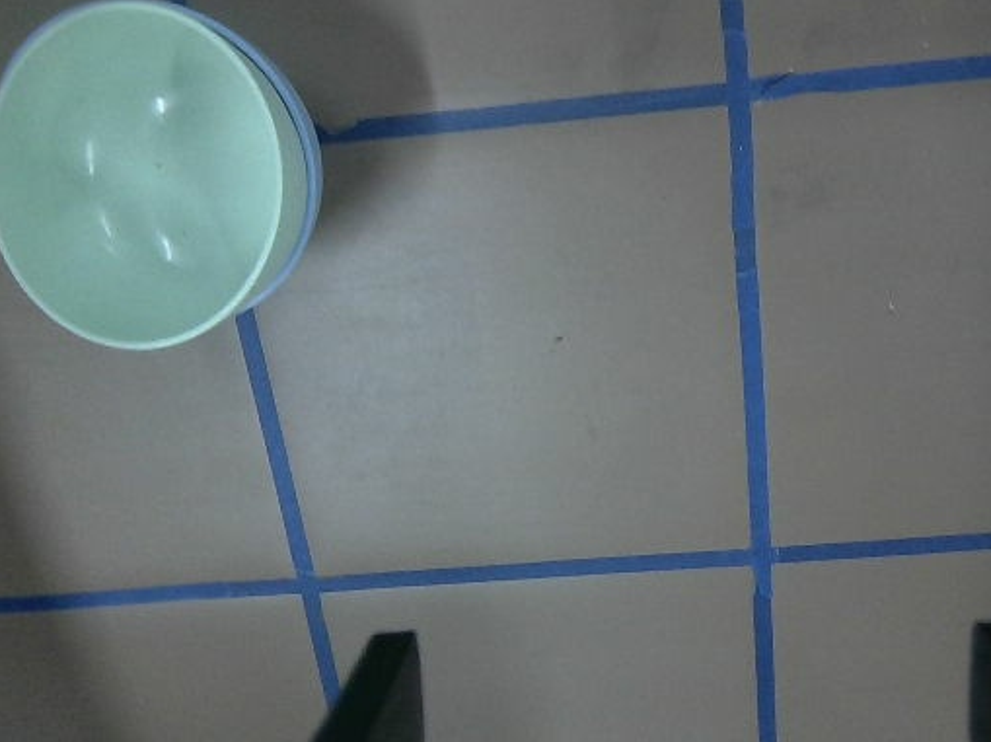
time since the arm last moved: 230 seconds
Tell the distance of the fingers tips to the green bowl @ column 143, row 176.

14.2 in.

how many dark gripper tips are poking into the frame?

there are two, both near the bottom of the frame.

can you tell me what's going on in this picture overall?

it's a view down onto a grey-brown surface marked into a grid with blue tape. a pale green bowl sits inside a blue one in the top left corner, and the rest of the grid is mostly empty.

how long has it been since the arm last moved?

230 seconds

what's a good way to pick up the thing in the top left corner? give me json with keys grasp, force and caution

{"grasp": "pinch the rim with one finger inside and one outside", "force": "gentle but firm", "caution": "two bowls are nested, so grip only the inner rim if you want just the green one"}

